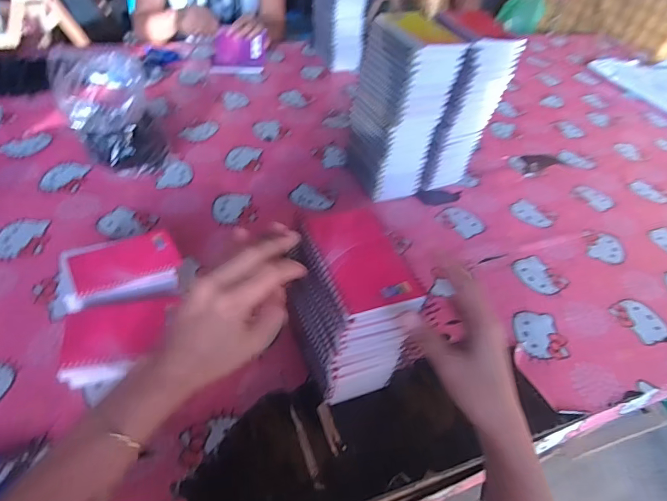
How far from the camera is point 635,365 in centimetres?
60.8

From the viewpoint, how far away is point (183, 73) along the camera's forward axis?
1080 mm

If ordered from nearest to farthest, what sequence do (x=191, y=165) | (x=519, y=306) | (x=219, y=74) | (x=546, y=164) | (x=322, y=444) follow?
(x=322, y=444), (x=519, y=306), (x=191, y=165), (x=546, y=164), (x=219, y=74)

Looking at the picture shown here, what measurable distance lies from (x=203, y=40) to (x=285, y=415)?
3.569ft

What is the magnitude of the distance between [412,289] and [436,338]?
2.44 inches

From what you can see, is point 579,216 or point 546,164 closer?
point 579,216

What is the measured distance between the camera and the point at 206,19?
1124mm

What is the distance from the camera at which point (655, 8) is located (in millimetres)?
1697

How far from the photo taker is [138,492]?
42.1 centimetres

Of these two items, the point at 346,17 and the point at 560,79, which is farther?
the point at 560,79

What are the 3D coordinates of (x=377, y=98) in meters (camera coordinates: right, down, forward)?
(0.073, -0.253, 0.713)

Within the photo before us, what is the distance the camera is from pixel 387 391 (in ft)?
1.75

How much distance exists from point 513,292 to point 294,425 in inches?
16.25

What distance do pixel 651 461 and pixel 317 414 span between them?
156.4 centimetres

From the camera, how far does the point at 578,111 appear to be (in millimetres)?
1214

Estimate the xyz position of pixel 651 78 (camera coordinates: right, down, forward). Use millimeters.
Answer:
(999, -541, 1364)

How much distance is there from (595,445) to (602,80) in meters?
1.13

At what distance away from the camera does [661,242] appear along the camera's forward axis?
0.82 m

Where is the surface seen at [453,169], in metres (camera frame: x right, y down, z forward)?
(0.234, -0.160, 0.844)

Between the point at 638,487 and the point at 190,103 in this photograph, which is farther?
the point at 638,487

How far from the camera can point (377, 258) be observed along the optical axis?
1.411 feet

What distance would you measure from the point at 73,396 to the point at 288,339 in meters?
0.25

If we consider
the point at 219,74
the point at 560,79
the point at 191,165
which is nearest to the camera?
the point at 191,165
